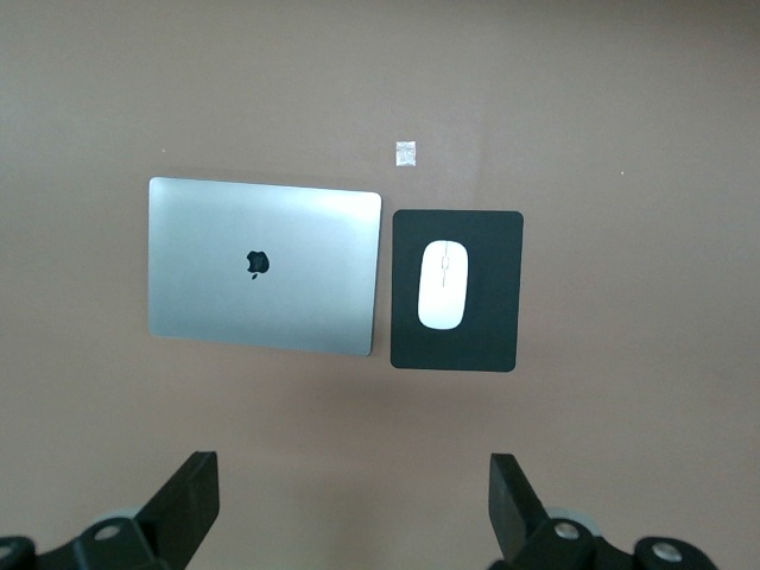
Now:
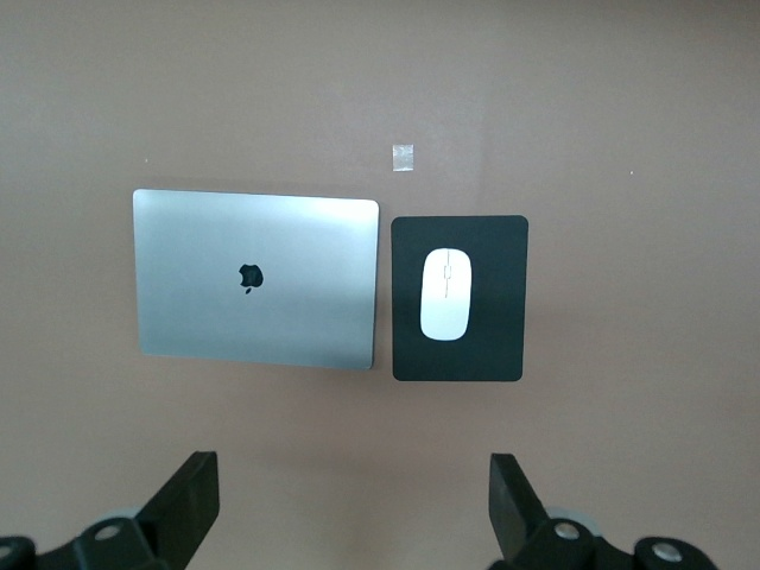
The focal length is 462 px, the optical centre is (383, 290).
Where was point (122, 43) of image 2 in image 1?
[147, 41]
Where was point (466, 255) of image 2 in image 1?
[463, 248]
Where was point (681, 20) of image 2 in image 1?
[669, 31]
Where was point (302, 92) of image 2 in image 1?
[312, 90]
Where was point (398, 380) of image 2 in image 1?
[395, 368]
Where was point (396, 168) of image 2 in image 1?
[398, 163]
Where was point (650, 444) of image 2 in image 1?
[639, 438]
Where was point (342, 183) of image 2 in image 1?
[347, 176]
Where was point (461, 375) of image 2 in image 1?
[456, 364]
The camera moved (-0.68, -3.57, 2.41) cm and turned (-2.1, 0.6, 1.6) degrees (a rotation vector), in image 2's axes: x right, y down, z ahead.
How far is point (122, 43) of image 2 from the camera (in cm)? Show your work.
Match in image 1: (147, 41)
Lens distortion: small
Corrected for the turn = (147, 41) rotated by (2.1, -0.6, -1.6) degrees = (129, 24)
Shift in y = 24 - 43 = -19 px
Pixels from centre = 24 - 290 = -266 px
Depth = (focal length · move down - pixels from centre · move ahead) / shift = (462 · (-3.57) - (-266) · 2.41) / (-19) = (-1649.34 - (-641.06)) / (-19) = -1008.28 / (-19) = 53.1 cm
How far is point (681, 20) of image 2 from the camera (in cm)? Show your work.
Match in image 1: (669, 31)
Lens distortion: small
Corrected for the turn = (669, 31) rotated by (2.1, -0.6, -1.6) degrees = (661, 2)
Shift in x = 661 - 681 = -20 px
Pixels from centre = 661 - 383 = 278 px
Depth = (focal length · move right - pixels from centre · move ahead) / shift = (462 · (-0.68) - 278 · 2.41) / (-20) = (-314.16 - 669.98) / (-20) = -984.14 / (-20) = 49.2 cm
